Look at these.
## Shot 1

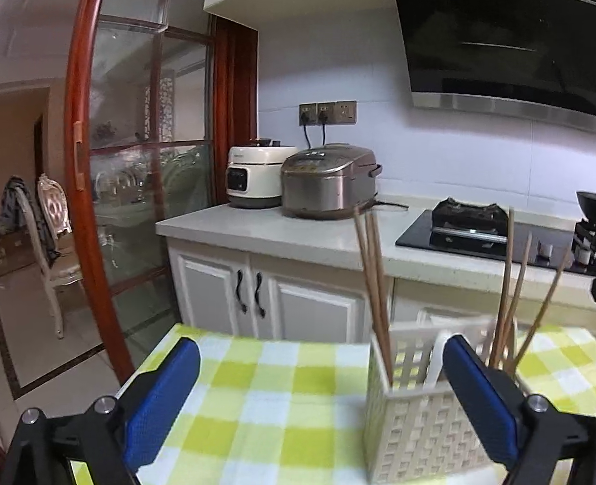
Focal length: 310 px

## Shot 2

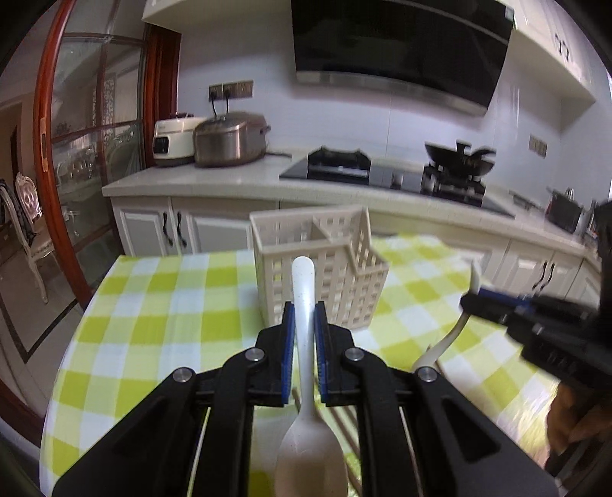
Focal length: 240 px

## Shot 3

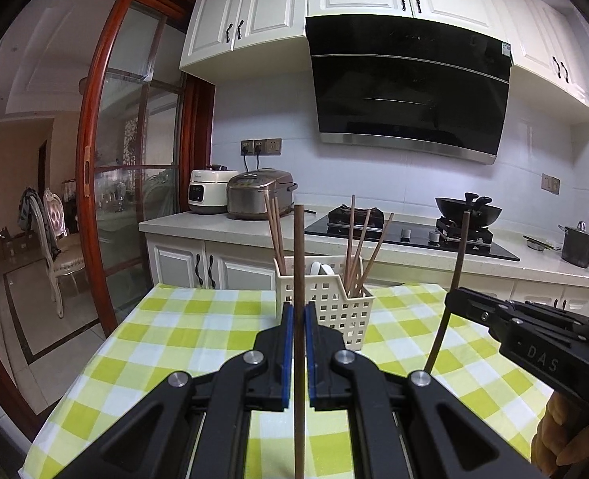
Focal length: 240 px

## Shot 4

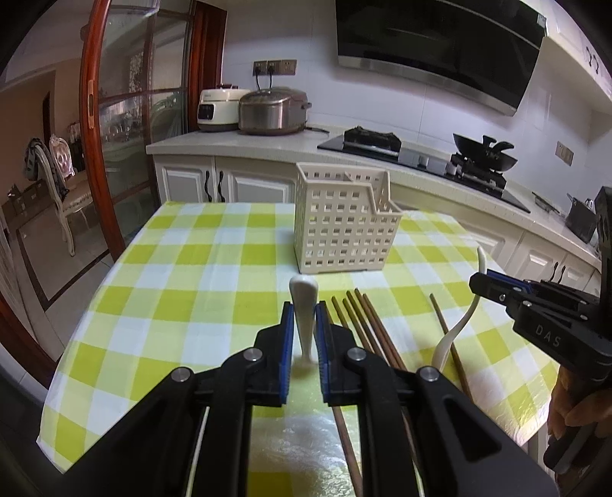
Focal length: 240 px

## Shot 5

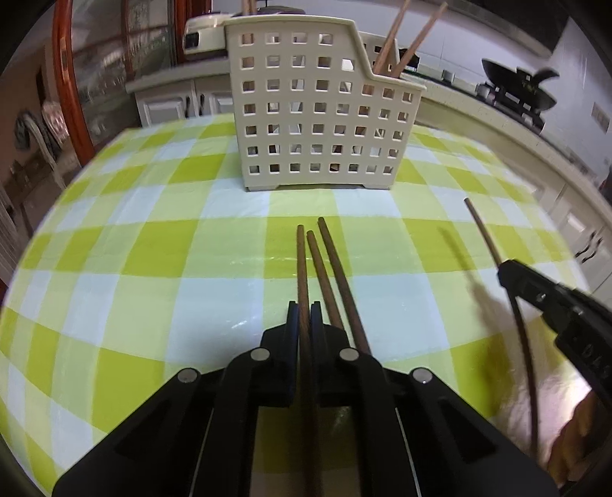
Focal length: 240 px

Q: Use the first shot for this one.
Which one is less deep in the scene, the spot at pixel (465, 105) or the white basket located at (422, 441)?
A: white basket located at (422, 441)
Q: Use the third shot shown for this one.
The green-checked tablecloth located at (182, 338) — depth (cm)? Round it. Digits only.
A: 38
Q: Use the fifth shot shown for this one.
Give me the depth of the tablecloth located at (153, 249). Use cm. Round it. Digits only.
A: 16
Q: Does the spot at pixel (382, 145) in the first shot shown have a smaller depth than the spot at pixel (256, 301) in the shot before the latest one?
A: No
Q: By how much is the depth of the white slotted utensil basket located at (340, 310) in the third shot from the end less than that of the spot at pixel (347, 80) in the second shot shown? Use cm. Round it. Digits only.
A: 46
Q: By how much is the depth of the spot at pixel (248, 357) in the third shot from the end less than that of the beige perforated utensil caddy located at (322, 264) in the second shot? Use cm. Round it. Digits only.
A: 15
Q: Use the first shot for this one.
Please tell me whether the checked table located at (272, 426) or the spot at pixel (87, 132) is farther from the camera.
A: spot at pixel (87, 132)
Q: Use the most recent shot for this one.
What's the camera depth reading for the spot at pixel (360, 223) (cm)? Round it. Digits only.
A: 18
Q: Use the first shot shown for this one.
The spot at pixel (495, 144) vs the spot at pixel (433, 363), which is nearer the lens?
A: spot at pixel (433, 363)
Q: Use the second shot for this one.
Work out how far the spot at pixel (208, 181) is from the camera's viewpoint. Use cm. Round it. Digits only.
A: 63
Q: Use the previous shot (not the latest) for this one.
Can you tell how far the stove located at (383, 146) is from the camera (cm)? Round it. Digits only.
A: 77
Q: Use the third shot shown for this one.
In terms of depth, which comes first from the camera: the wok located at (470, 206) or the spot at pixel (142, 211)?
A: wok located at (470, 206)
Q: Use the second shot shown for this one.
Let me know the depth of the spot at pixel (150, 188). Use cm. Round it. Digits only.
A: 64
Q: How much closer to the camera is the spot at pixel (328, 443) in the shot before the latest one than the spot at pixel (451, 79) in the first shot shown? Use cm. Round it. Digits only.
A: 62
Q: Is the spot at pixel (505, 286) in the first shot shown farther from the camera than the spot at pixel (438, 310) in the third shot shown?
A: No
